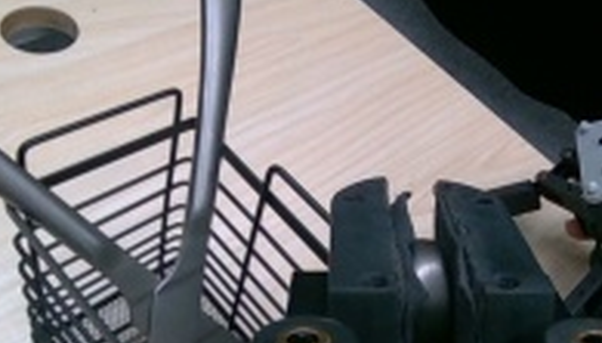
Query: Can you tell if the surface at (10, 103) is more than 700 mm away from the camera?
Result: no
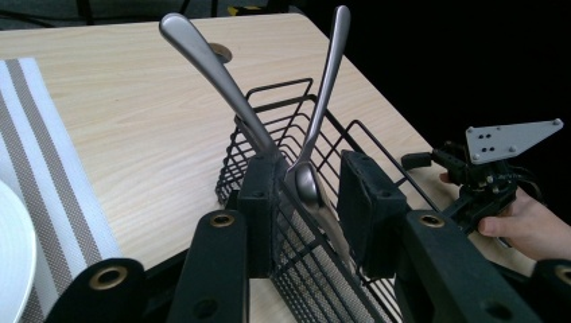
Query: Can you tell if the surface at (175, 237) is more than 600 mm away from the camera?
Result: no
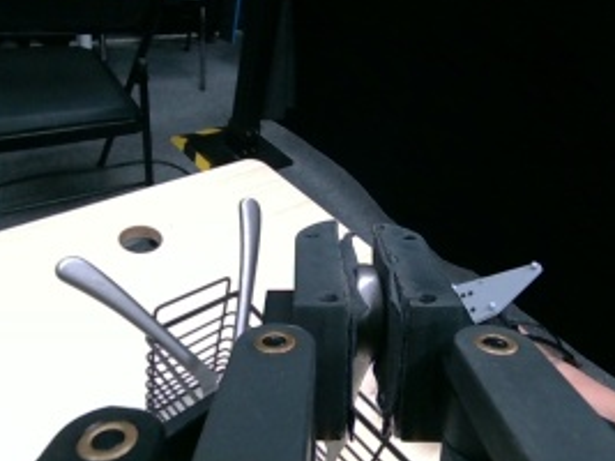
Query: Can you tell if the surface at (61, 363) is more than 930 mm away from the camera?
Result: no
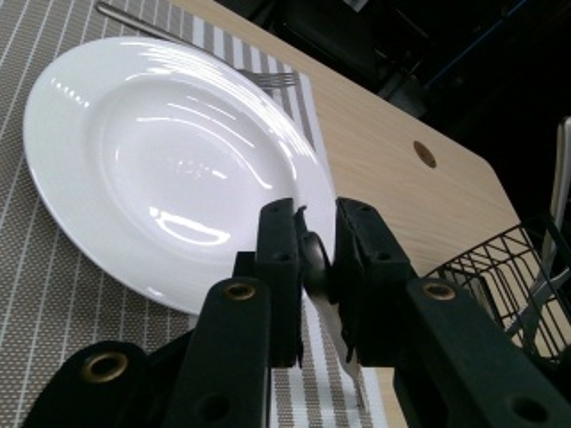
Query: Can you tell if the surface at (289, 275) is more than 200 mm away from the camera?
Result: no
